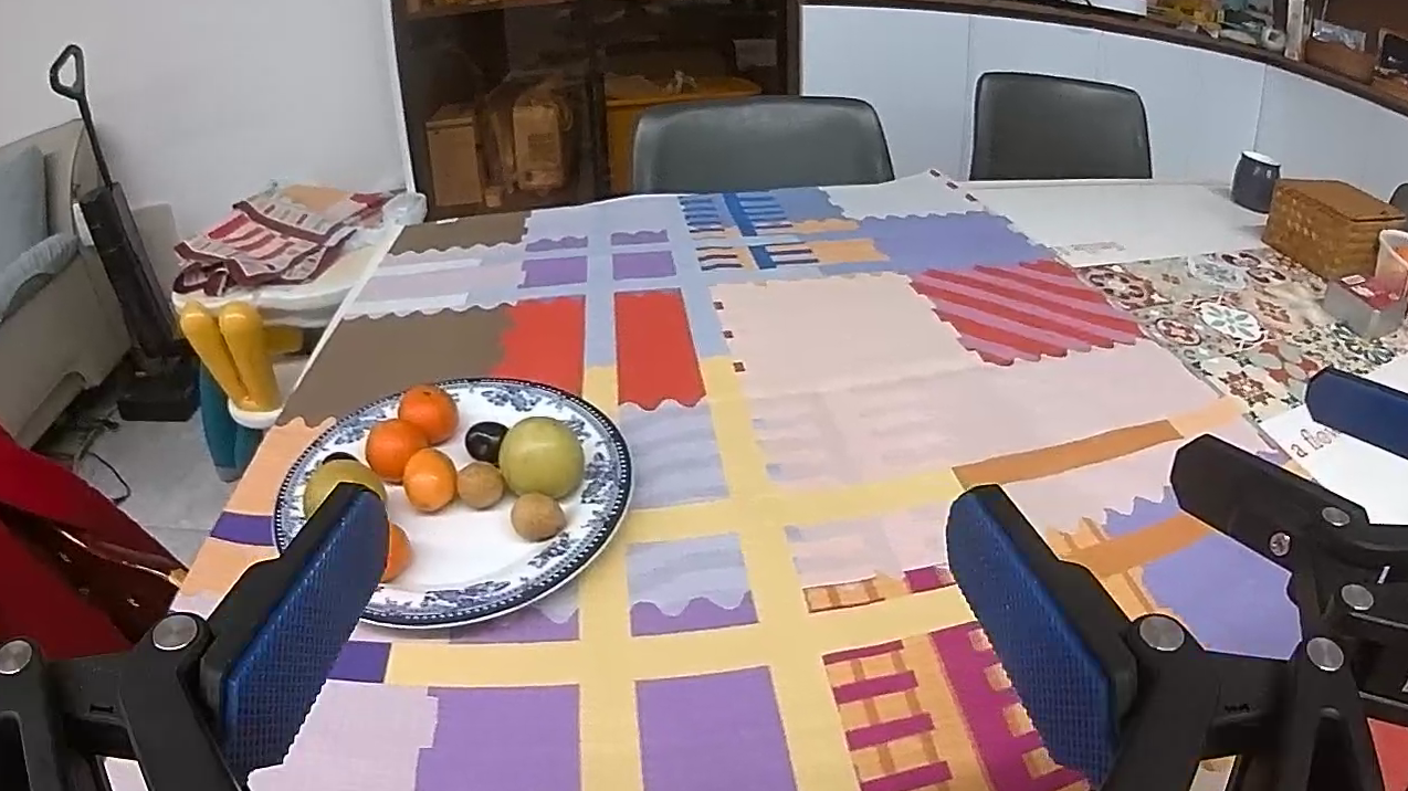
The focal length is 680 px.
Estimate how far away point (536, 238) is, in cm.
74.5
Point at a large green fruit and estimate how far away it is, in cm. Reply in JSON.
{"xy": [543, 455], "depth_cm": 36.1}
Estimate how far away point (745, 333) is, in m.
0.542
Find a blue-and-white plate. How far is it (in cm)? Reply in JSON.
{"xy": [469, 570], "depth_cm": 32.3}
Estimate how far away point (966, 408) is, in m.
0.435
